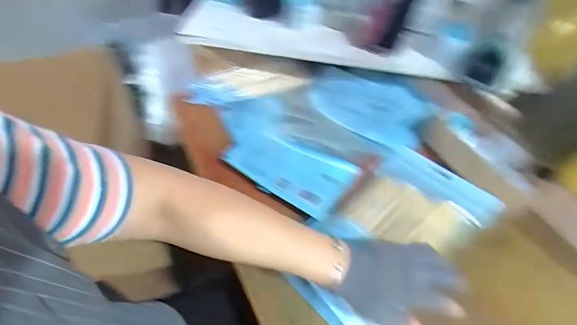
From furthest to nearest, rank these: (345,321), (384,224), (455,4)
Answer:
1. (455,4)
2. (384,224)
3. (345,321)

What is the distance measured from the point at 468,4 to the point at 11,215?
83.2cm

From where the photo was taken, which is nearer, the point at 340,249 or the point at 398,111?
the point at 340,249

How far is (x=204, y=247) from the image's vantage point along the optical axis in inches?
14.07

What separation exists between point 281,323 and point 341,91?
0.472 m

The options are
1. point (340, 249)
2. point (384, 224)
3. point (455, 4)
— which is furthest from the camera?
point (455, 4)

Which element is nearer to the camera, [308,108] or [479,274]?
[479,274]

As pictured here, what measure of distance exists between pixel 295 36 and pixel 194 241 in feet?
1.769

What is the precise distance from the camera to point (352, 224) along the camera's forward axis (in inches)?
19.66

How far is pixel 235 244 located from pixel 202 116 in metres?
0.438

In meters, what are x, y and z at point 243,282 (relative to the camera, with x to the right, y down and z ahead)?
(-0.063, 0.171, 0.491)

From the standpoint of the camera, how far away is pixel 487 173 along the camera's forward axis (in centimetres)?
59.4

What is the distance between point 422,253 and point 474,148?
286 millimetres

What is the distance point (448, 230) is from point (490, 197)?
125 millimetres

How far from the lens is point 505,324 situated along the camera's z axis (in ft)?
1.652

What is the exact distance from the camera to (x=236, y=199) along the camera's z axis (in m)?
0.373

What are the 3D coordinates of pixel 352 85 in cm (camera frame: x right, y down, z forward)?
(13.5, -16.1, 73.3)

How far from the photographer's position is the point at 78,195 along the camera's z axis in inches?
10.29

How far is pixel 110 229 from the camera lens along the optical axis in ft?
0.961

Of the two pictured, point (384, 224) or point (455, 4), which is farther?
point (455, 4)

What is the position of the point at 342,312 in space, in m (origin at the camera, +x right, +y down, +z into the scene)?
(0.067, 0.186, 0.428)

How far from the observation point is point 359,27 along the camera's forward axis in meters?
0.822

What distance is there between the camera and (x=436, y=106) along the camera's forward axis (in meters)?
0.684
